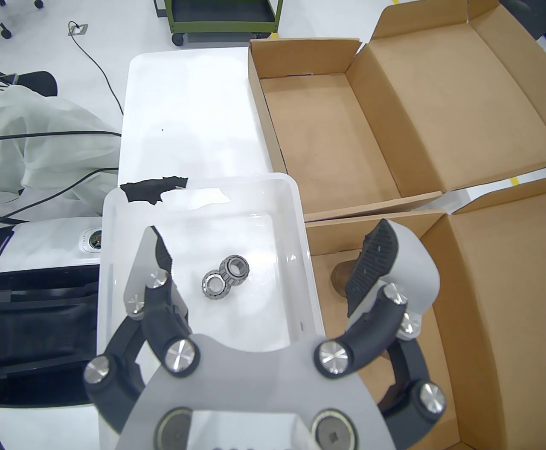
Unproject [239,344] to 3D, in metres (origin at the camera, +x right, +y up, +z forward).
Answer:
(-0.034, -0.159, 0.249)

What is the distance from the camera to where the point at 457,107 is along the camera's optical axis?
11.16 inches

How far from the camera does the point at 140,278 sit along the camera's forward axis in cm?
8.5

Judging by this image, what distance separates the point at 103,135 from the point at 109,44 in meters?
1.244

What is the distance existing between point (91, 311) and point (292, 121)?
0.688 meters

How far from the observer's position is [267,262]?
28.1cm

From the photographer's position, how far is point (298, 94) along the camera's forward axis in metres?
0.372

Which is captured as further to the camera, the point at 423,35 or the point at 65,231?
the point at 65,231

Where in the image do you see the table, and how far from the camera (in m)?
(179, 105), 0.351 m

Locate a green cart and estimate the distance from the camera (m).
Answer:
(217, 16), 1.096 m

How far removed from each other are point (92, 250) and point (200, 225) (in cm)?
37.1

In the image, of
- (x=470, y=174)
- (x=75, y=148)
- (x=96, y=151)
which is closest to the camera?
(x=470, y=174)

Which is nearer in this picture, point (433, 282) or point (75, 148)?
point (433, 282)

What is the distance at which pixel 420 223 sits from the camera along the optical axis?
0.840ft

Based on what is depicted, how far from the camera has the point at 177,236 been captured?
0.282 metres

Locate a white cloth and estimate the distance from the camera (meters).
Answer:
(56, 116), 0.358 meters

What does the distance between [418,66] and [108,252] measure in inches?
19.87

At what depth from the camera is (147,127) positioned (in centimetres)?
33.3

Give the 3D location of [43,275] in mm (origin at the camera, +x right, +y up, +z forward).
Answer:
(-561, -149, 471)

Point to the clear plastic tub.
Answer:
(300,238)

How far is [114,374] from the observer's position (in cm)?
6.2
